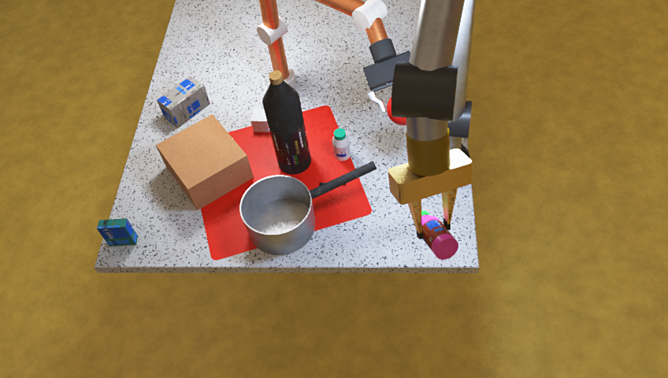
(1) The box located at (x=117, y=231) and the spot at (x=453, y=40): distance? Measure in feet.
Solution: 3.1 ft
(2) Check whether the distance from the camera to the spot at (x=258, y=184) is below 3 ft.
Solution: no
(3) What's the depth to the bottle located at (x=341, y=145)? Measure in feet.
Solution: 5.4 ft
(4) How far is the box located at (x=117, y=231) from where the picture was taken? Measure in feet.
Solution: 5.1 ft
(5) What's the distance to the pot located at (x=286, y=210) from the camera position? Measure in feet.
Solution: 5.3 ft
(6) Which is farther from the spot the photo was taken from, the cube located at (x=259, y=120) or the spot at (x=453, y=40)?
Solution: the cube located at (x=259, y=120)
